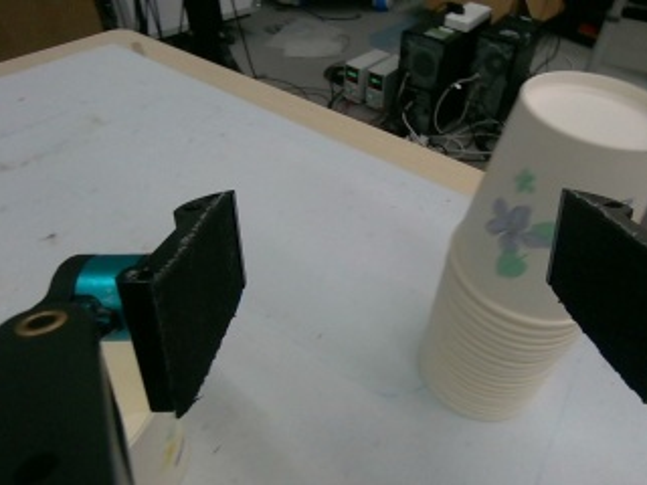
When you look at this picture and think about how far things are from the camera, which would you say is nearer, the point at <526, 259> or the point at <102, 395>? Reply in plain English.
The point at <102, 395>.
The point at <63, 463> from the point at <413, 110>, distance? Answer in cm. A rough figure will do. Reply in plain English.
roughly 166 centimeters
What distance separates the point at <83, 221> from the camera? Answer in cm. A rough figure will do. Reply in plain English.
Depth: 37 centimeters.
